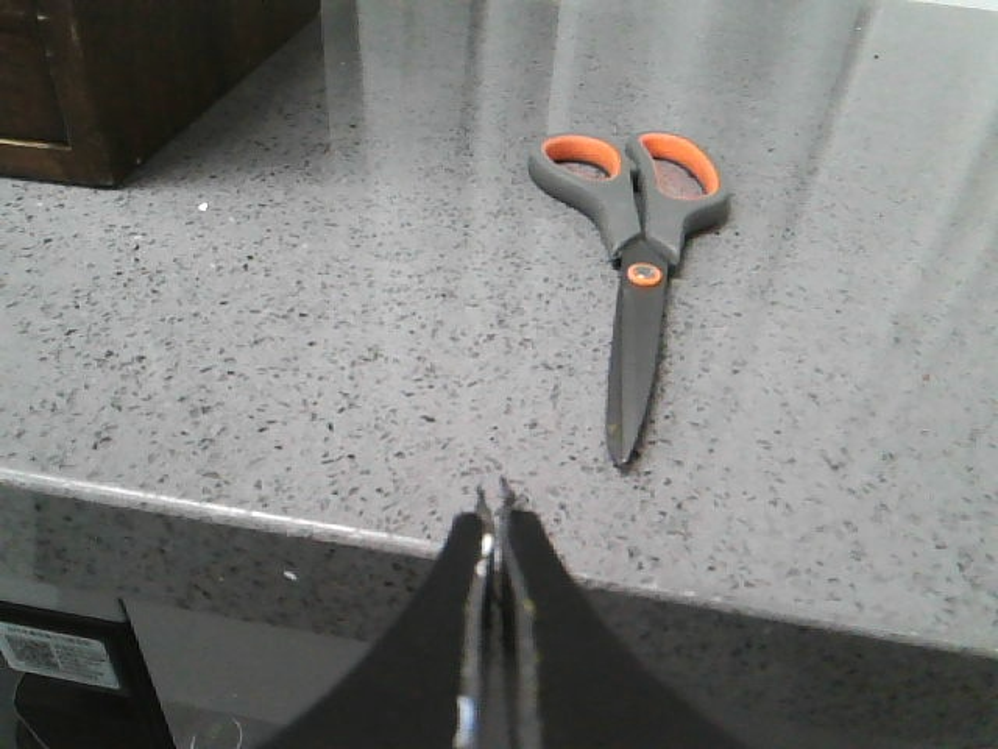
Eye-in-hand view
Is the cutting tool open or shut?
Shut
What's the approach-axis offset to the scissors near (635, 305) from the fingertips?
12.8cm
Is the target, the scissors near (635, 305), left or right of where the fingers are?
right
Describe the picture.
A pair of grey and orange scissors lies on a speckled grey countertop, with a dark brown wooden object at the upper left and gripper jaws at the bottom.
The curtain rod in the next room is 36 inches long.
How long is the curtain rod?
36 inches
